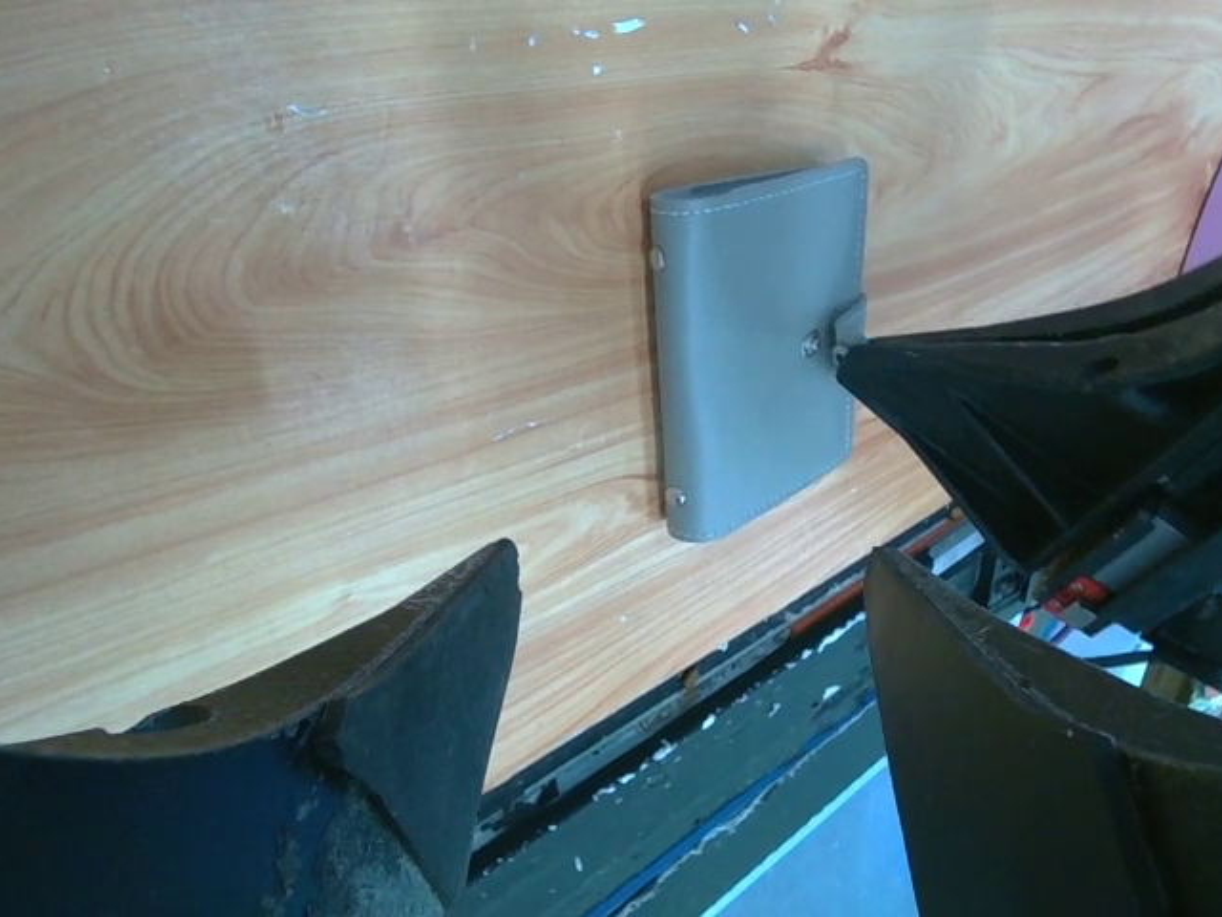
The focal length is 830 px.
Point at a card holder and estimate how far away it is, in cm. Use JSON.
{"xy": [758, 237], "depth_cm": 22.9}
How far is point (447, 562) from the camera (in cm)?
21.6
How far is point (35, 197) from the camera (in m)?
0.134
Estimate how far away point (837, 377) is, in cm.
25.1
